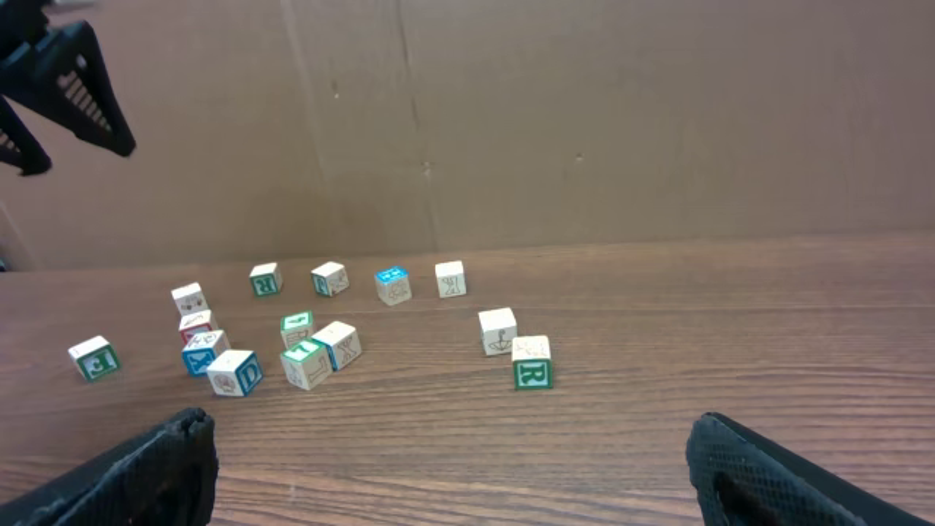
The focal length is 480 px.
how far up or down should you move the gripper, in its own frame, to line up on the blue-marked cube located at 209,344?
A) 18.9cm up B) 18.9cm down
B
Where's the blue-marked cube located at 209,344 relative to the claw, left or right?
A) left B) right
A
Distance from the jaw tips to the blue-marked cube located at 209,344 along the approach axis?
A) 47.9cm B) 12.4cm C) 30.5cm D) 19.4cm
C
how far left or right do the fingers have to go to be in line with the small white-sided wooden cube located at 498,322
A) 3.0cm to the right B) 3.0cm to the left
A
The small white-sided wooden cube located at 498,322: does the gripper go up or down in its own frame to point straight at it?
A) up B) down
B
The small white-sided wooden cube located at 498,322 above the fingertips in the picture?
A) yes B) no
A
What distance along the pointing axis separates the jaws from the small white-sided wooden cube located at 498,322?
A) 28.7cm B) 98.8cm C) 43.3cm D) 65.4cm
A
